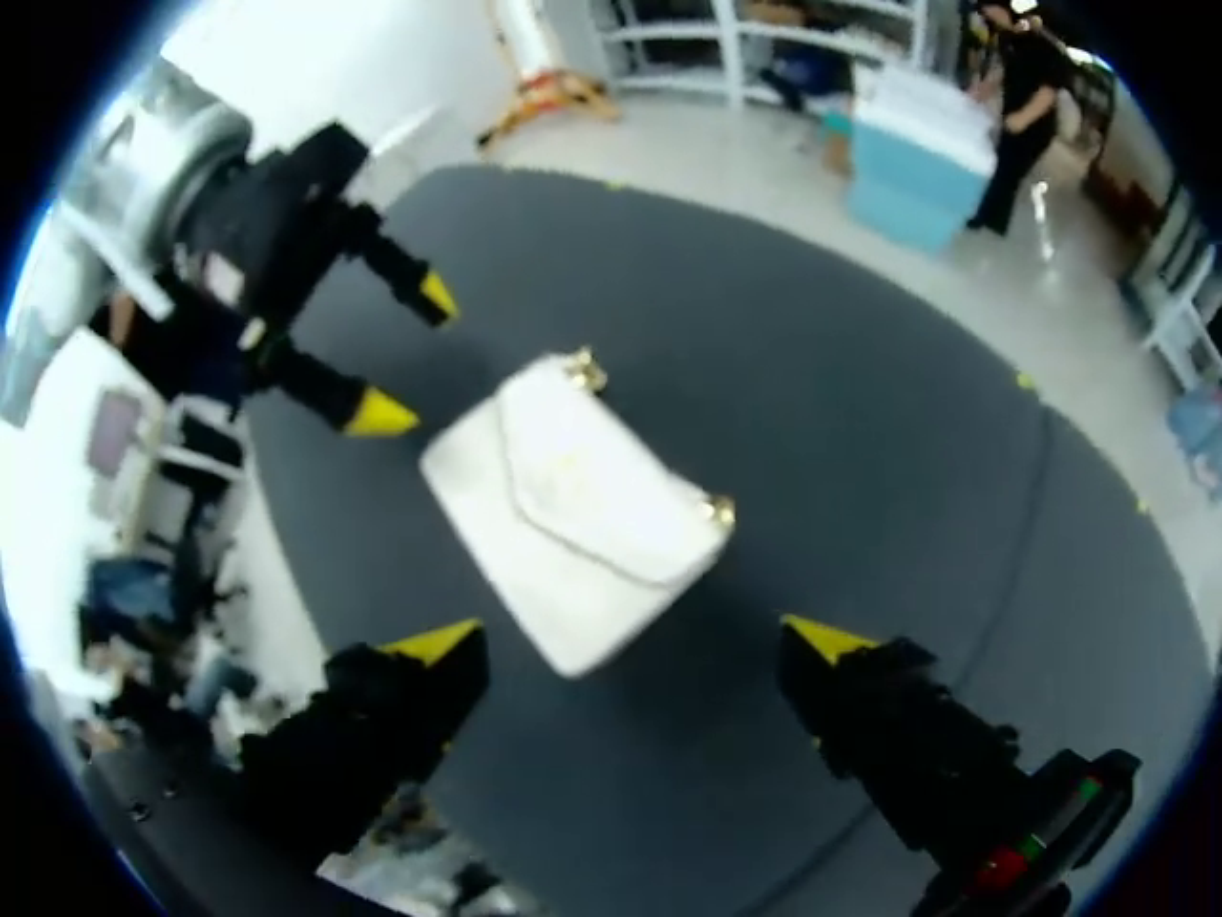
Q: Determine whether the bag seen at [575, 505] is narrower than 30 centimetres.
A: Yes
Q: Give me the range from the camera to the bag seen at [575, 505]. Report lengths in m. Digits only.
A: 0.256
